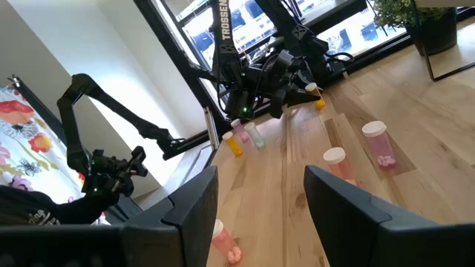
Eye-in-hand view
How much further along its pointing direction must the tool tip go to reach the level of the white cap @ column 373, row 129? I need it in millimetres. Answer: 194 millimeters
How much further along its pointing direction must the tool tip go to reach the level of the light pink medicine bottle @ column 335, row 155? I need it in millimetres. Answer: 177 millimeters
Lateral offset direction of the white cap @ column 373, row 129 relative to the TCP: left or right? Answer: right
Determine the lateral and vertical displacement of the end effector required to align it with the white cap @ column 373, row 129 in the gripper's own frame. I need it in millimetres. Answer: 156 millimeters to the right; 47 millimeters down
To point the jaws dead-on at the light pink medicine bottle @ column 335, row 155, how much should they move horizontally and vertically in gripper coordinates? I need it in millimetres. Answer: 106 millimeters to the right; 75 millimeters down
